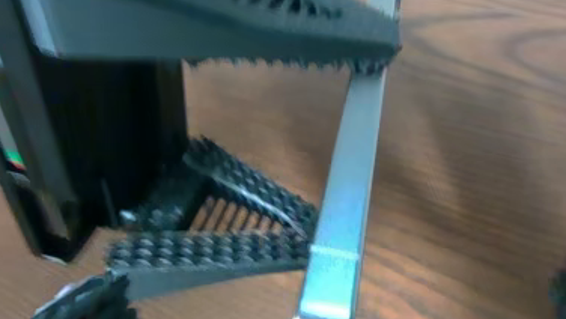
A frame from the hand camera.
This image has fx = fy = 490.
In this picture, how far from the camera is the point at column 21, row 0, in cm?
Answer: 10 cm
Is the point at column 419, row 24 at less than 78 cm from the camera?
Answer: yes
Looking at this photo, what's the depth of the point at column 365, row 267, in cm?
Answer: 31 cm
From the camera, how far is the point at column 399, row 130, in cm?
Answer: 36 cm
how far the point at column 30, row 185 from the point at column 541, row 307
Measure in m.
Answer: 0.13 m
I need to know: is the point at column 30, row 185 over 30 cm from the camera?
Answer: no
